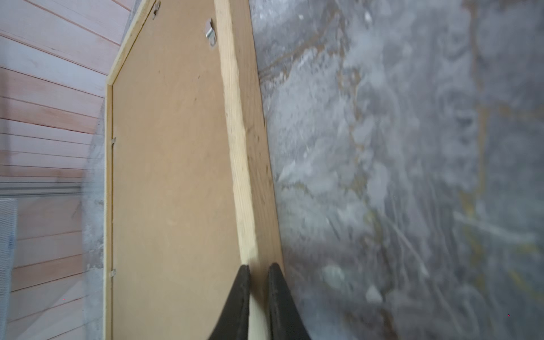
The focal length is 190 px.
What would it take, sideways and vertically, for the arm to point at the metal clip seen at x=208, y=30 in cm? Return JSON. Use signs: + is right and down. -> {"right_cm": -3.7, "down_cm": -11.1}
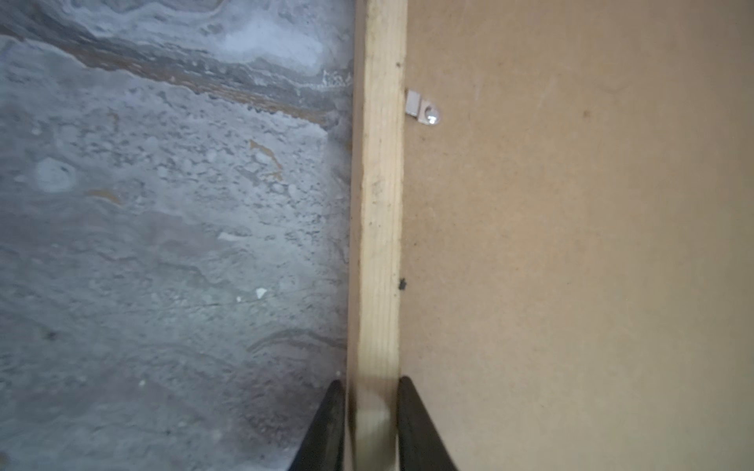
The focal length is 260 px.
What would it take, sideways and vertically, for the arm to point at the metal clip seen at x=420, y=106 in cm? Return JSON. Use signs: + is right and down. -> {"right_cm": 2.2, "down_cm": -8.6}
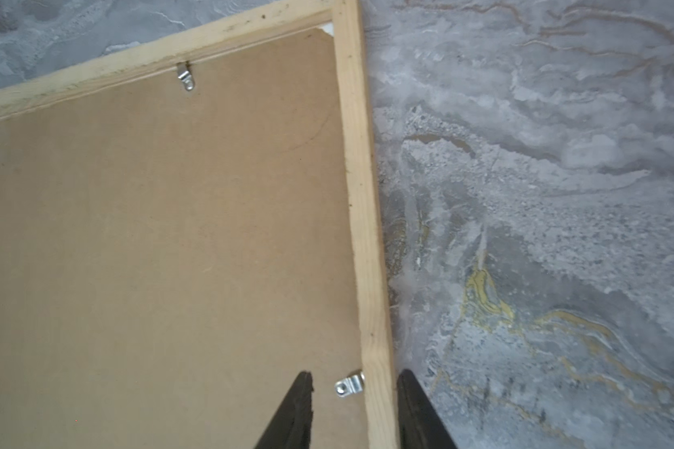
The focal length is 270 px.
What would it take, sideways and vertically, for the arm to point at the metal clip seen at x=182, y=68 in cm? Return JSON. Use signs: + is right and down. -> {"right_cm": -11.0, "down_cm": -9.7}
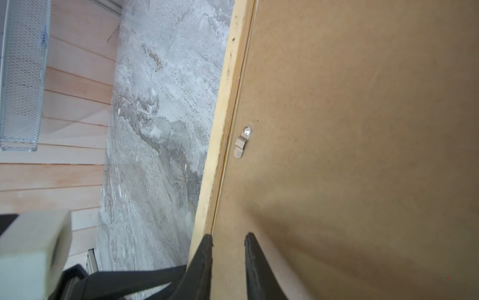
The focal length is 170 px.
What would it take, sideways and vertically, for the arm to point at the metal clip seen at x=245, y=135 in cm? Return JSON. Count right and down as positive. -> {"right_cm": 1.4, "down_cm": -4.0}
